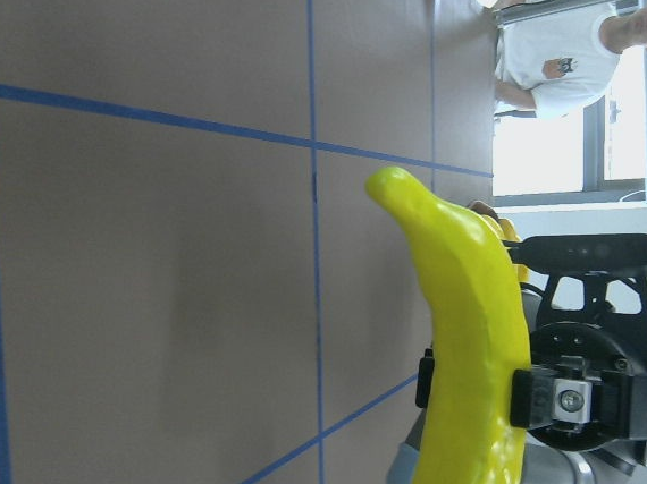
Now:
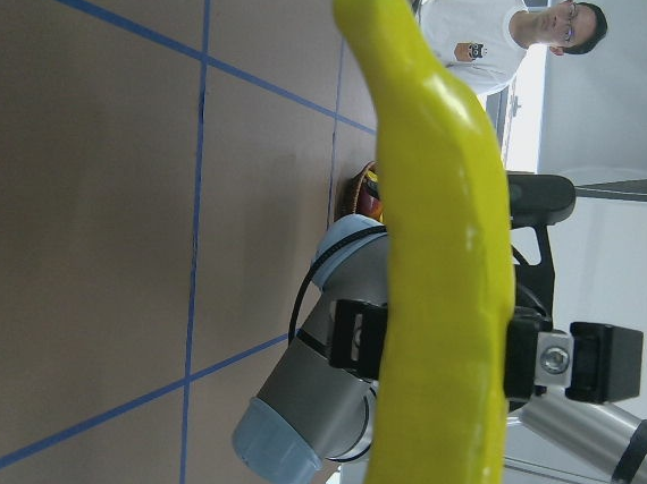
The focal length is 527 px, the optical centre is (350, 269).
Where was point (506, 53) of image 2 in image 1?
[599, 63]
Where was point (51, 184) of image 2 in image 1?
[203, 281]
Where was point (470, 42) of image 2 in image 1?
[558, 58]
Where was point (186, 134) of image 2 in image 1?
[304, 214]
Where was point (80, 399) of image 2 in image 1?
[236, 463]
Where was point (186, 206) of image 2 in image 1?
[309, 278]
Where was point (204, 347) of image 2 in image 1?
[334, 403]
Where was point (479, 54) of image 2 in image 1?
[569, 69]
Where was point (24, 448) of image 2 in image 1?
out of view
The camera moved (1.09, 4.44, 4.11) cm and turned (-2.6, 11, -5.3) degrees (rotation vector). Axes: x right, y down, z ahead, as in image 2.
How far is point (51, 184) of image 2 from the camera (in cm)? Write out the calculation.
Match in image 1: (203, 281)
Lens distortion: small
With the camera's turn undone = (203, 281) rotated by (2.6, -11, 5.3) degrees = (87, 237)
Disparity in y = 237 - 184 = 53 px
Pixels from centre = 237 - 269 = -32 px
Depth = (focal length · move down - pixels from centre · move ahead) / disparity = (527 · 4.44 - (-32) · 4.11) / 53 = (2339.88 - (-131.52)) / 53 = 2471.4 / 53 = 46.6 cm
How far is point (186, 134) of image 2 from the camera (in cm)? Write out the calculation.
Match in image 1: (304, 214)
Lens distortion: small
With the camera's turn undone = (304, 214) rotated by (2.6, -11, 5.3) degrees = (205, 178)
Disparity in y = 178 - 134 = 44 px
Pixels from centre = 178 - 269 = -91 px
Depth = (focal length · move down - pixels from centre · move ahead) / disparity = (527 · 4.44 - (-91) · 4.11) / 44 = (2339.88 - (-374.01)) / 44 = 2713.89 / 44 = 61.7 cm
